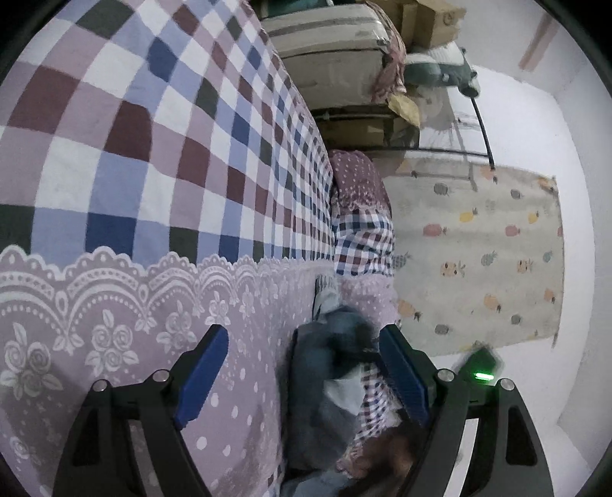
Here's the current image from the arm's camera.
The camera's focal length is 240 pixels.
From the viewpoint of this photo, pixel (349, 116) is 95.6 centimeters away.
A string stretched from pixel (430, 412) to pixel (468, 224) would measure 143.5 centimeters.
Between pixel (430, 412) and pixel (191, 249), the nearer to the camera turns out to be pixel (430, 412).
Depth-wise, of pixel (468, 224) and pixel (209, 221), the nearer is pixel (209, 221).
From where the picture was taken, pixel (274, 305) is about 25.9 centimeters away.
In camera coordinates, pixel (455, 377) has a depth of 6.5 centimeters.
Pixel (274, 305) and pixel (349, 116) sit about 106.4 centimeters from each other.
